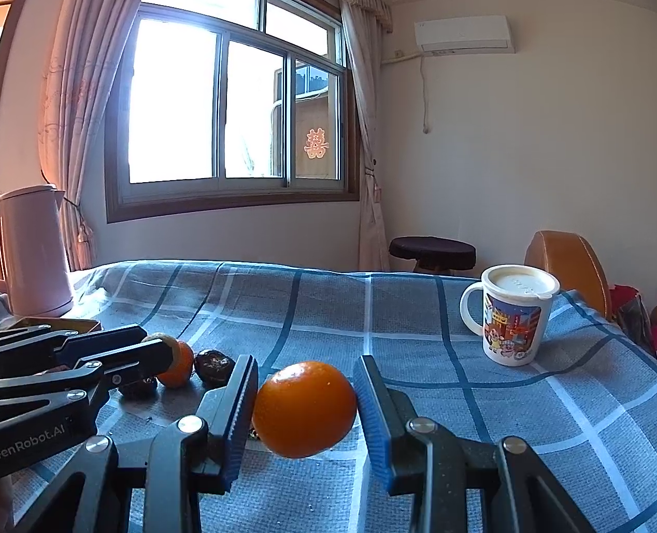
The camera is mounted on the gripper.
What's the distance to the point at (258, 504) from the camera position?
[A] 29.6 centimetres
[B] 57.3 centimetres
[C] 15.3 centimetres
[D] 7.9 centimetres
[C]
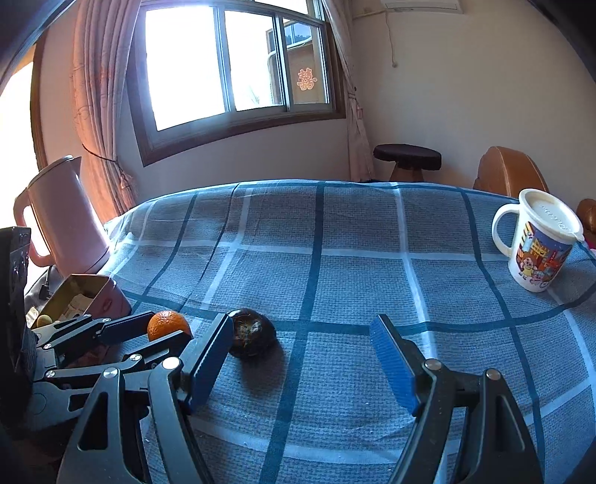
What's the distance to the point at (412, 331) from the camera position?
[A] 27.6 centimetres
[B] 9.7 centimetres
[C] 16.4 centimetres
[C]
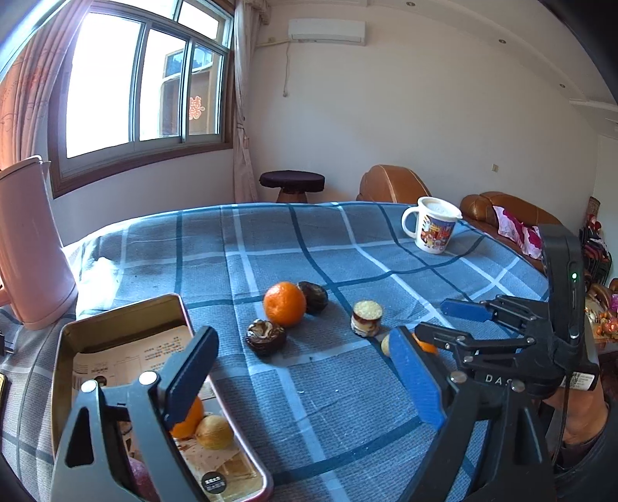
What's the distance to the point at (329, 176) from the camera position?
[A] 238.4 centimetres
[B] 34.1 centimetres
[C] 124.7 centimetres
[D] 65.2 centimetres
[A]
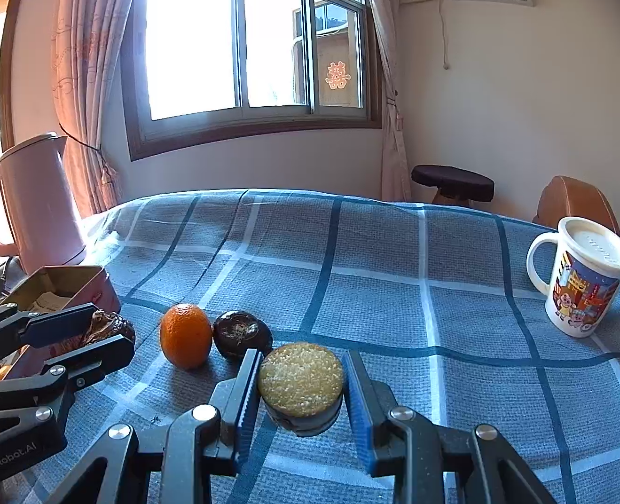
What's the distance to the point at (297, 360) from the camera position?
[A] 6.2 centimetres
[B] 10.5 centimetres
[B]
